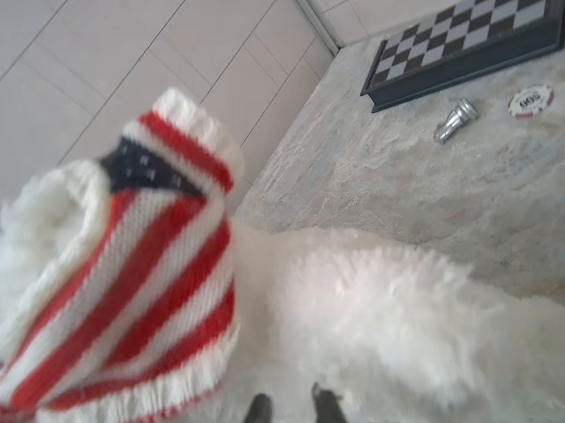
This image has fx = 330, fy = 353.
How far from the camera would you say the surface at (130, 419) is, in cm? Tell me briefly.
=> Somewhere near 12 cm.
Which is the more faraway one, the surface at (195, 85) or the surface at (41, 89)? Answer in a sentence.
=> The surface at (195, 85) is the more distant one.
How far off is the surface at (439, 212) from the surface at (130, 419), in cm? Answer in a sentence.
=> I'd say 34 cm.
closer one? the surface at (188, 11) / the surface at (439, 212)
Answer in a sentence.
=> It's the surface at (439, 212).
